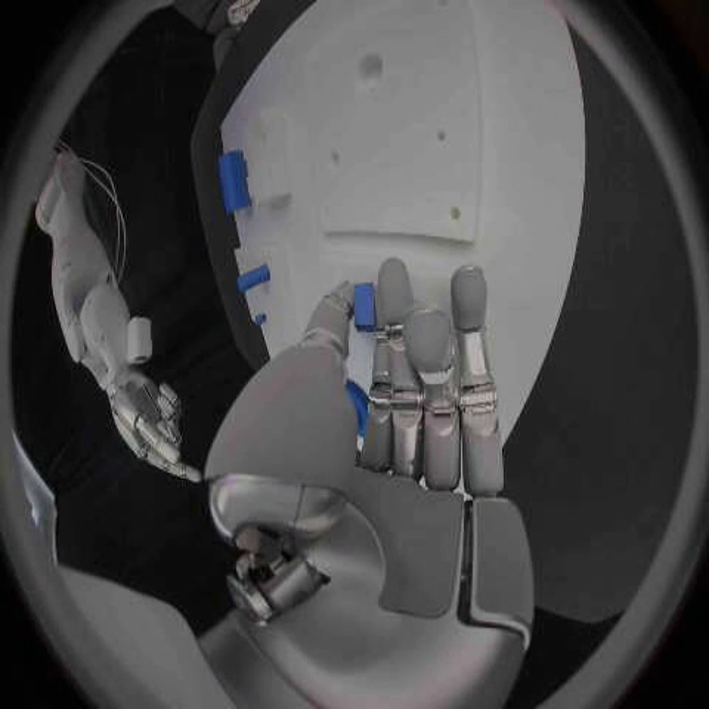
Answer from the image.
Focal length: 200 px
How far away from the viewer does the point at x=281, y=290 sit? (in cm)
Roughly 21.1 cm.
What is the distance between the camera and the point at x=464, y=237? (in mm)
It's 78 mm away.
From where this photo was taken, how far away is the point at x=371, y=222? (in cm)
Estimated at 10.9 cm.
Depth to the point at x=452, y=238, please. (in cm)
The point at x=452, y=238 sits about 8.2 cm away.
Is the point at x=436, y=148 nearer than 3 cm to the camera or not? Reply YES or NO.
NO.
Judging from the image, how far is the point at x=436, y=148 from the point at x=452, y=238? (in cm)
Around 3.5 cm, point to point.
